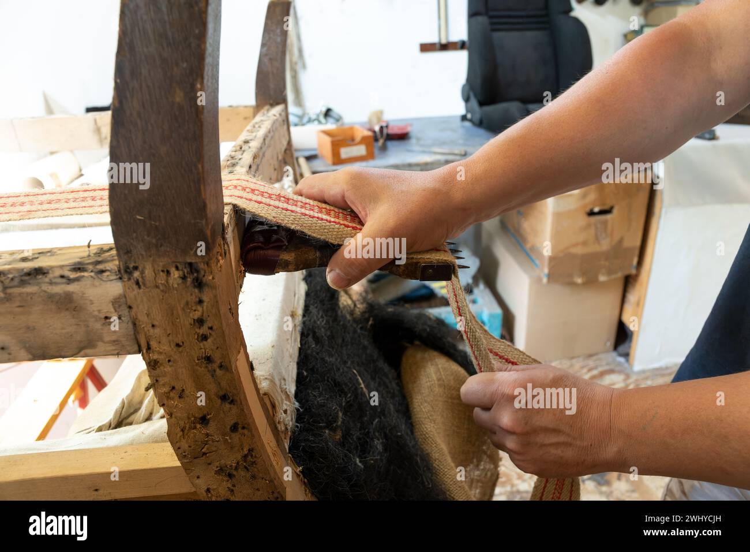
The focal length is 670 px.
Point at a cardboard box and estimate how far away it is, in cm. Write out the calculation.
Position in the image: (582, 232)
Edges: (520, 244), (644, 220)
Apparent size = sqrt((644 - 520)**2 + (244 - 220)**2) = 126 px
Actual size ~ 35.5 cm
Distance from the camera = focal length * actual size / apparent size = 670 * 35.5 / 126 = 188.8 cm
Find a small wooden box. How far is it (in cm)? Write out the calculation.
Position in the image: (345, 145)
Edges: (318, 145), (374, 145)
Apparent size = 374 - 318 = 56 px
Actual size ~ 16.8 cm
Distance from the camera = focal length * actual size / apparent size = 670 * 16.8 / 56 = 201.0 cm
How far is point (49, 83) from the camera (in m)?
2.423
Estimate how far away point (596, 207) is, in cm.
183.2
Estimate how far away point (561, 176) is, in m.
0.959
